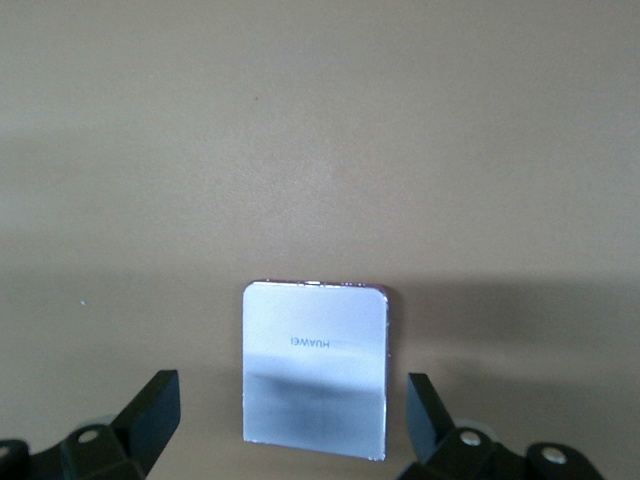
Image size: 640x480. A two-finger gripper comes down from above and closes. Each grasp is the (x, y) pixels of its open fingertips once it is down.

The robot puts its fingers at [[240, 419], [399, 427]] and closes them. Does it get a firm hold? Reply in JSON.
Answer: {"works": true}

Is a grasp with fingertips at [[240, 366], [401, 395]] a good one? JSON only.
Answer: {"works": true}

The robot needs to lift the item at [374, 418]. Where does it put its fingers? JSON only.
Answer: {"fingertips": [[237, 353], [406, 367]]}

